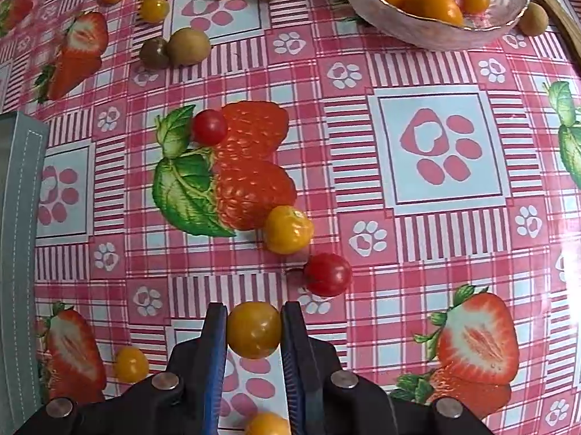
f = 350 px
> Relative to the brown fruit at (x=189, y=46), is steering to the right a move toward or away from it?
Away from
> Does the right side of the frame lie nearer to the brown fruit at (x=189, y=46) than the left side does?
No
